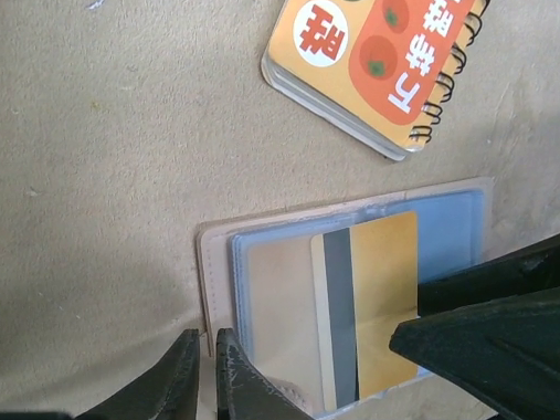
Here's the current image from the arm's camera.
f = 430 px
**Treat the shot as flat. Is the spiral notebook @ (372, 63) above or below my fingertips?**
Above

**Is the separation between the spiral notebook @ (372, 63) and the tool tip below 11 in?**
Yep

